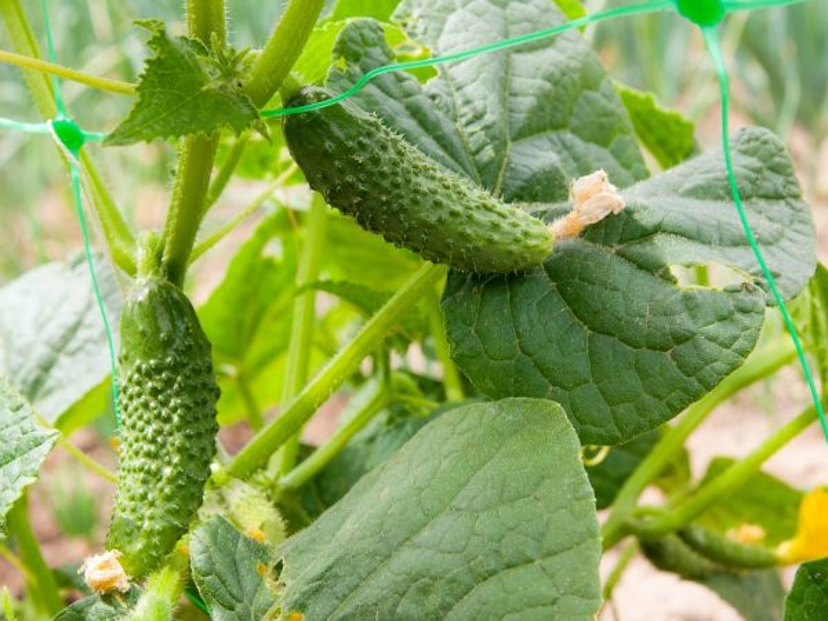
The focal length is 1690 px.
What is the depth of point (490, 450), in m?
0.510
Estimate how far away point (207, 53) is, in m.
0.489
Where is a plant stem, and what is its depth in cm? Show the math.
Position in the image: (304, 323)
Edge pixels: (284, 472), (320, 196)
Span in pixels = sqrt((320 - 284)^2 + (472 - 196)^2) = 278 px
Real span: about 11.0 cm
Distance = focal length * real span / span in pixels = 1690 * 11.0 / 278 = 66.9 cm
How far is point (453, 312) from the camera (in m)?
0.548
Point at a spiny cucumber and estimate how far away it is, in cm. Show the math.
Position in the image: (162, 424)
Edge pixels: (151, 570), (170, 283)
Span in pixels = sqrt((170 - 151)^2 + (570 - 283)^2) = 288 px
Real span: about 9.0 cm
Distance = focal length * real span / span in pixels = 1690 * 9.0 / 288 = 52.8 cm
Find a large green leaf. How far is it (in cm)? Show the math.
Position in the image: (636, 298)
Edge pixels: (482, 389), (802, 202)
Span in pixels = sqrt((802 - 482)^2 + (389 - 202)^2) = 371 px
Real span: about 11.9 cm
Distance = focal length * real span / span in pixels = 1690 * 11.9 / 371 = 54.2 cm
